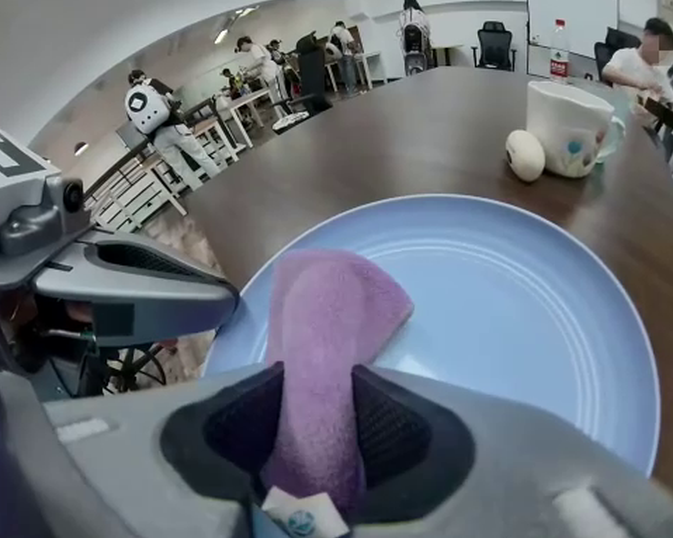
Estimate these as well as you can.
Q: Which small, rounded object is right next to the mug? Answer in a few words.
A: A white egg-shaped object
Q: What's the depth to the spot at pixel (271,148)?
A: 16.7 inches
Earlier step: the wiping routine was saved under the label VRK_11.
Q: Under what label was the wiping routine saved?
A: The wiping routine was saved under the label VRK_11.
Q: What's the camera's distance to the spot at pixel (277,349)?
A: 4.1 inches
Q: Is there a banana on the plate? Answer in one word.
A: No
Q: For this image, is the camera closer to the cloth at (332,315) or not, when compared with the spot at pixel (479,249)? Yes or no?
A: yes
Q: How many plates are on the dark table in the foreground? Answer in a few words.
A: One plate
